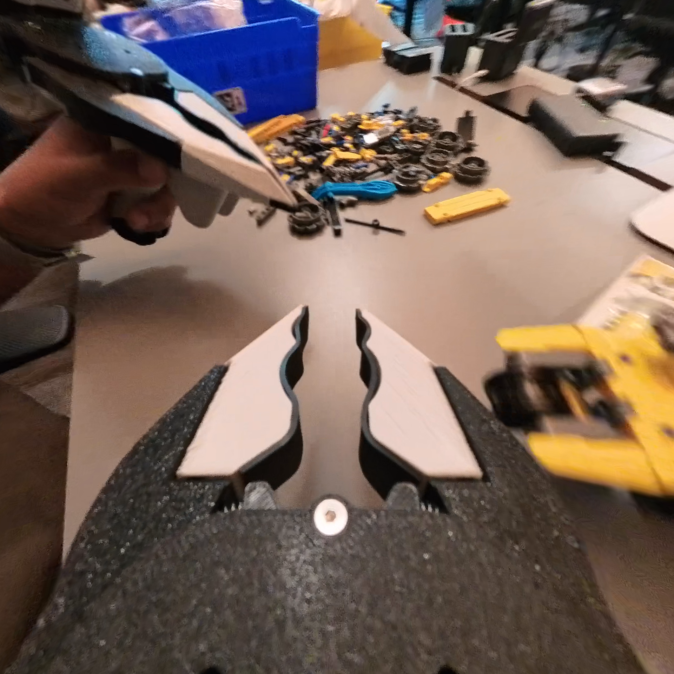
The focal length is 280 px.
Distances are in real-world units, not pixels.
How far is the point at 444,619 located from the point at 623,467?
0.342 ft

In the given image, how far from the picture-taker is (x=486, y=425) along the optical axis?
0.07 metres

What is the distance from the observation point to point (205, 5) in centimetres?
44.9

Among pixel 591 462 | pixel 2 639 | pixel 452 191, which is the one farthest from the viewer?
pixel 452 191

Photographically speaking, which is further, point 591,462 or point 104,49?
point 104,49

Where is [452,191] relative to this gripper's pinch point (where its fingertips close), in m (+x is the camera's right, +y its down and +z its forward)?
(0.130, -0.150, 0.167)

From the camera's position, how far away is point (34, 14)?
0.15 meters

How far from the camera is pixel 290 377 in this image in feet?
0.33

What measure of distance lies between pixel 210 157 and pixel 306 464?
185 mm

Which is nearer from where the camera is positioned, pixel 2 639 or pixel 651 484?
pixel 651 484

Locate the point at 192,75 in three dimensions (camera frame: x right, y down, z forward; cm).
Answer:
(-18.9, -34.3, 37.1)

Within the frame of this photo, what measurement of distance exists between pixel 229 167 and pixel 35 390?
50.74 inches

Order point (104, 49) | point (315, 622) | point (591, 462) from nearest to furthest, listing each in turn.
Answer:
1. point (315, 622)
2. point (591, 462)
3. point (104, 49)

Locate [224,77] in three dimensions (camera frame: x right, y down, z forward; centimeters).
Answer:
(-15.3, -35.4, 38.6)

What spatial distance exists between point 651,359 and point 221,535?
172 mm

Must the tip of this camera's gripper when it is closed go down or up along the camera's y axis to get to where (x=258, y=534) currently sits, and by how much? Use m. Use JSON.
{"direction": "down", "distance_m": 0.049}

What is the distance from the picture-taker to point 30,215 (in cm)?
19.3

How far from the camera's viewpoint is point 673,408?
10.9 cm

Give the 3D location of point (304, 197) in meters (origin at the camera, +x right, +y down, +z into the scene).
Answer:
(-0.035, -0.149, 0.302)

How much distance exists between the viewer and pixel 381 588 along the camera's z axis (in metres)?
0.04

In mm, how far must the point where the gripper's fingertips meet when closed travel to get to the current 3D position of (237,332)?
110

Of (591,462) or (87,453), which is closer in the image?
(591,462)

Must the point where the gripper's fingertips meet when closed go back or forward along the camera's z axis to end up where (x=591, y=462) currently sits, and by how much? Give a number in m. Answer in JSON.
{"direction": "back", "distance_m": 0.052}

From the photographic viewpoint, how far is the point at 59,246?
227 millimetres

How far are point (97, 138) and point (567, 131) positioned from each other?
1.553ft

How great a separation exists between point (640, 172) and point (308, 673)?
0.51 metres

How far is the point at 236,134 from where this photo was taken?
181mm
